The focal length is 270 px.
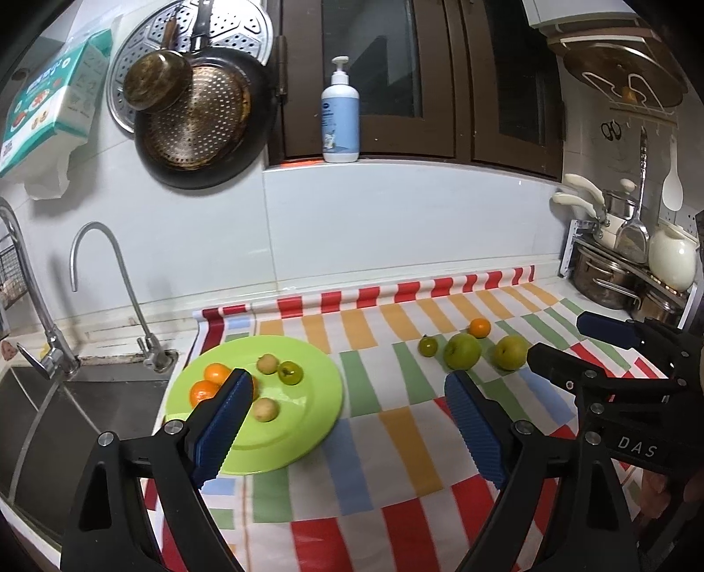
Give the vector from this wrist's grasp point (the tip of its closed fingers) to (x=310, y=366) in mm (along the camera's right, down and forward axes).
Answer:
(-49, 51, 207)

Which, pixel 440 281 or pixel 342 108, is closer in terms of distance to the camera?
pixel 342 108

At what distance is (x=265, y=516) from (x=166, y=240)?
0.418m

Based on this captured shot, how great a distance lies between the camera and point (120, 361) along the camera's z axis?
360 millimetres

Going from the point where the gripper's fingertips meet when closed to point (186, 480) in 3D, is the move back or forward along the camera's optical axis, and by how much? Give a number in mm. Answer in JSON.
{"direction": "back", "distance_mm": 82}

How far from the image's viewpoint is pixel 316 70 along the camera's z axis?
34.3 cm

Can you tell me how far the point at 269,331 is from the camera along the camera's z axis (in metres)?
0.430

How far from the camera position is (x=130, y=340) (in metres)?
0.398

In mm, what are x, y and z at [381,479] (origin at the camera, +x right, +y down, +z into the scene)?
(30, 168, 211)

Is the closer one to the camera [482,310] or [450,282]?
[482,310]

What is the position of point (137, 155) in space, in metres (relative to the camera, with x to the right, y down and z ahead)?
(-0.336, -0.228, 0.286)

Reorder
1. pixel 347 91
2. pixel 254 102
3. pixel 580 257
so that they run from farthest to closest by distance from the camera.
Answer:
pixel 580 257 > pixel 347 91 > pixel 254 102

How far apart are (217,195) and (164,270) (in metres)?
0.165

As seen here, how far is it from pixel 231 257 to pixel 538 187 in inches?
25.83

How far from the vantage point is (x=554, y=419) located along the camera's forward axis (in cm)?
23.6

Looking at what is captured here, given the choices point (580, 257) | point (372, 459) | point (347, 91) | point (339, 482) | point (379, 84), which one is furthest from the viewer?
point (580, 257)

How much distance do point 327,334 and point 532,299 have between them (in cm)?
43.4

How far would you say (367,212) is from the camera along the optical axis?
427 mm

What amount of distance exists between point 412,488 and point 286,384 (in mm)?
193

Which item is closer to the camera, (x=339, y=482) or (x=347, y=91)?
(x=339, y=482)

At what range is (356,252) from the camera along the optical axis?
0.458 metres

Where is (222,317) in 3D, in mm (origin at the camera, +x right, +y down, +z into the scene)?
(-219, 32, 434)

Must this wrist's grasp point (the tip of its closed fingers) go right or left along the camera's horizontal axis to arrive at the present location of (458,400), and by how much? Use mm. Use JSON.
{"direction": "right", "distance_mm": 45}

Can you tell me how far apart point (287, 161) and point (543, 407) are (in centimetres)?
53.9

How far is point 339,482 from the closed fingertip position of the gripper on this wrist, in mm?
157

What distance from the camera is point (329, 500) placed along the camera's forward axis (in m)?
0.193

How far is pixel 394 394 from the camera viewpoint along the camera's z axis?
1.007ft
